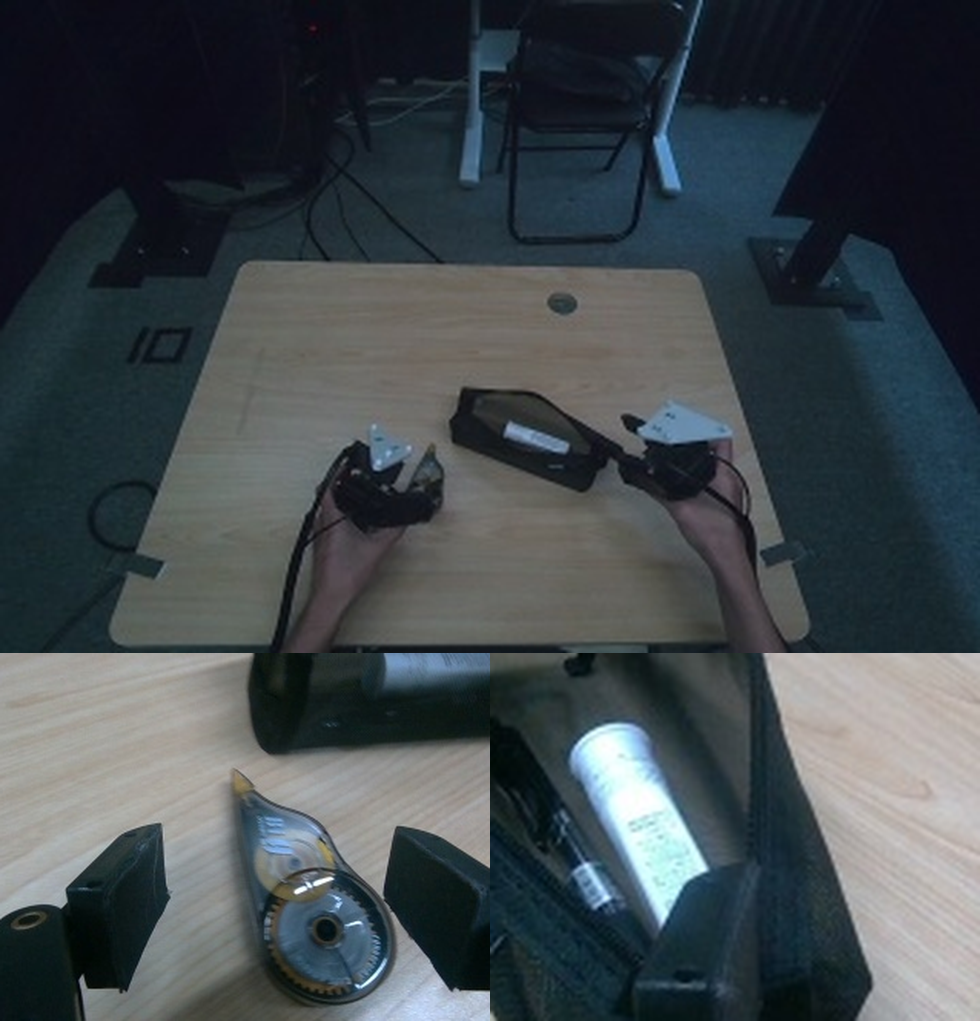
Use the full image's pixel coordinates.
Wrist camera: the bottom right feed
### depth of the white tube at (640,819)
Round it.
The camera is 9 inches from the white tube at (640,819).

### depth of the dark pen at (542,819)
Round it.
The camera is 9 inches from the dark pen at (542,819).

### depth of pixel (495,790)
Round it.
The camera is 10 inches from pixel (495,790).

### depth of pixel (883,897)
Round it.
The camera is 9 inches from pixel (883,897).

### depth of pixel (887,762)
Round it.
The camera is 11 inches from pixel (887,762).

